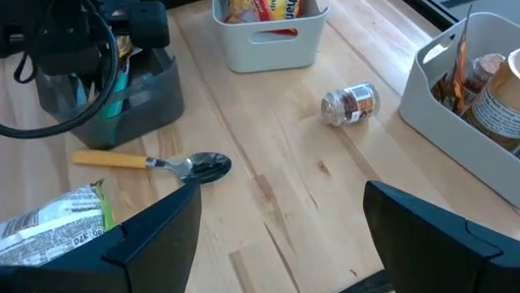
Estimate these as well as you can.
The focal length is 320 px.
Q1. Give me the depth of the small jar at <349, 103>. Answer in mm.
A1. 351 mm

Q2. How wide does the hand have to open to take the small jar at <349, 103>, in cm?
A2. 4.0 cm

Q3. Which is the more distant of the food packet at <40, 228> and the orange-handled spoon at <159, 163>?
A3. the orange-handled spoon

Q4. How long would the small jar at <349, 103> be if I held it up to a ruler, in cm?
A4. 6.3 cm

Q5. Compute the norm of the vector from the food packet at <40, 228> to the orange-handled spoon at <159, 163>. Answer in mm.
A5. 123 mm

